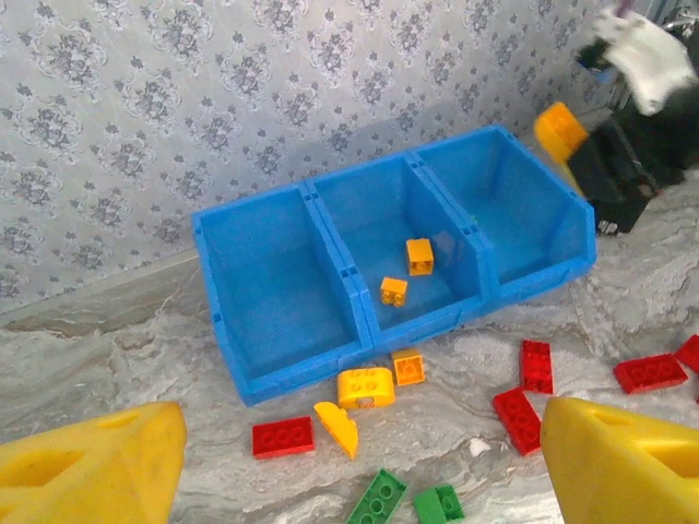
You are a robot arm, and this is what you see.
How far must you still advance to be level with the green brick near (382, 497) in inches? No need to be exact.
8 in.
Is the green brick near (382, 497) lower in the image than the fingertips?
Yes.
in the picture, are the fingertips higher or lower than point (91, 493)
Higher.
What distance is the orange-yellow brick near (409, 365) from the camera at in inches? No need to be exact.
20 in.
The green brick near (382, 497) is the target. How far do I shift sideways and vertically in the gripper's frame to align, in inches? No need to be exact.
Right: 1 in / down: 12 in.
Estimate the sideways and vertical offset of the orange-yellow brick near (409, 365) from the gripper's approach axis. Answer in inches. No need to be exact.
Right: 2 in / down: 10 in.
